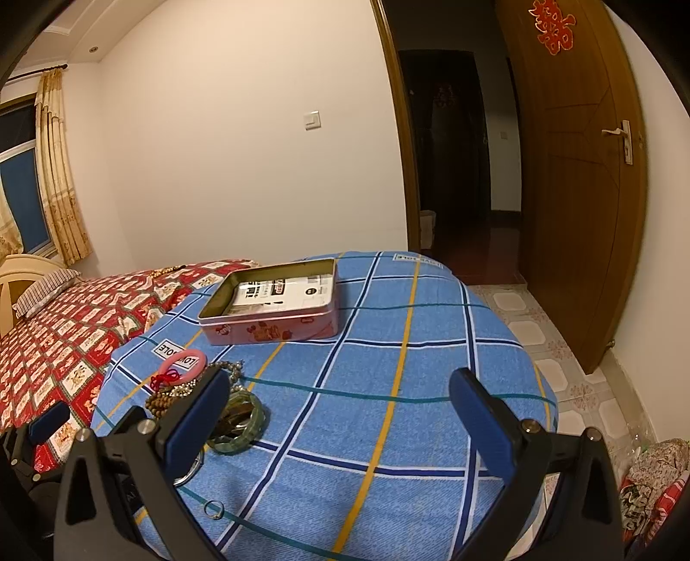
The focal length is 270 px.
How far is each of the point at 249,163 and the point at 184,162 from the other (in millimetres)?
520

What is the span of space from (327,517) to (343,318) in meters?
0.261

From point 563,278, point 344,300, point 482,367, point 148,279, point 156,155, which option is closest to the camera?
point 482,367

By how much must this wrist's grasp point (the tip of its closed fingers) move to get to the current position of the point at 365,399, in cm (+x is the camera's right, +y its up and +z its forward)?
(2.6, -6.4, 11.1)

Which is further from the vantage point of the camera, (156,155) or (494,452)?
(156,155)

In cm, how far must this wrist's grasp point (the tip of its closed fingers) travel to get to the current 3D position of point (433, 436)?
12.5

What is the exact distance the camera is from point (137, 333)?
1.388 feet

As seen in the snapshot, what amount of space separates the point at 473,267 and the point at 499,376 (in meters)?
1.810

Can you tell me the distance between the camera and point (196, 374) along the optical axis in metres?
0.296

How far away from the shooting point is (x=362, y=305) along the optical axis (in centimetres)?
38.7

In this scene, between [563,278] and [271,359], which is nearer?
[271,359]

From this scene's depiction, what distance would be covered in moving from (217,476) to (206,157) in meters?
1.724

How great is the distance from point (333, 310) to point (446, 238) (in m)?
2.383

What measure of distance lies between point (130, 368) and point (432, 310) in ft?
1.470

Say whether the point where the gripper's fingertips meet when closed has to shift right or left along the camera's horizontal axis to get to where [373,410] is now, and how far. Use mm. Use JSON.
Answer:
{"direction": "right", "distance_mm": 32}

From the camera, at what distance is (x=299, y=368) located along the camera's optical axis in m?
0.293

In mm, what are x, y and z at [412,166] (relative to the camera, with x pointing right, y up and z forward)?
(389, 664, 1221)

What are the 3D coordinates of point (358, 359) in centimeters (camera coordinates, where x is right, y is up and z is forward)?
(2.3, -7.2, 29.0)

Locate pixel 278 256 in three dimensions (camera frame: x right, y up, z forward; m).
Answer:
(-0.369, 0.238, 1.634)

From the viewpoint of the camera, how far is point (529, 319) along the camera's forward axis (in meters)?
1.131

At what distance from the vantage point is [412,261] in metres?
0.468

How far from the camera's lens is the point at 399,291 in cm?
39.1

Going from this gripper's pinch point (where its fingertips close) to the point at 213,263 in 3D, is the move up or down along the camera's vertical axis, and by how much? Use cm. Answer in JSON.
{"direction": "up", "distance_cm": 13.0}

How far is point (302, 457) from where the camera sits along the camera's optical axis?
0.192m

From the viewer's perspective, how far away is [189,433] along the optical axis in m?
0.067

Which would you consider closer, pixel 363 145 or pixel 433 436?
pixel 433 436

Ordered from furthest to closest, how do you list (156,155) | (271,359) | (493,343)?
(156,155) → (271,359) → (493,343)
